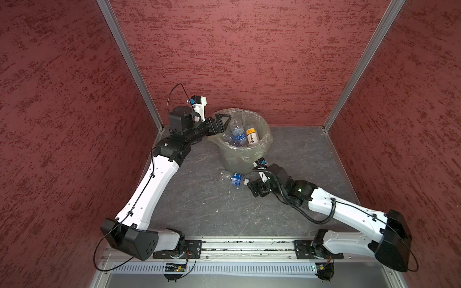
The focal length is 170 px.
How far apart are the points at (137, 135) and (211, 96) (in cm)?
48.8
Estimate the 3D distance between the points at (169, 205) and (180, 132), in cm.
54.4
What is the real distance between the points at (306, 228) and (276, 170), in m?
0.435
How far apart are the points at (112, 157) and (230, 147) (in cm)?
54.7
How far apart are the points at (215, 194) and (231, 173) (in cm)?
13.9
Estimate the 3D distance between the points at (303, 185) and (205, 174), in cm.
59.1
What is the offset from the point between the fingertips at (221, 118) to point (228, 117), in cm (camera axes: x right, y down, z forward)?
3.1, 0.4, -4.4
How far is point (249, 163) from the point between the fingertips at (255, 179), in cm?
7.9
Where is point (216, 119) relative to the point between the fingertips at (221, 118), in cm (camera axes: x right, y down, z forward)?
-0.9, 1.6, -9.0
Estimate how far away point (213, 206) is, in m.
0.886
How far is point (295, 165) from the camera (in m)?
1.044
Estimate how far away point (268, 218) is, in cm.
85.1
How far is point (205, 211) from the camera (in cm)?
87.6
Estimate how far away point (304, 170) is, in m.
1.025
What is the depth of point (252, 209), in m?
0.874
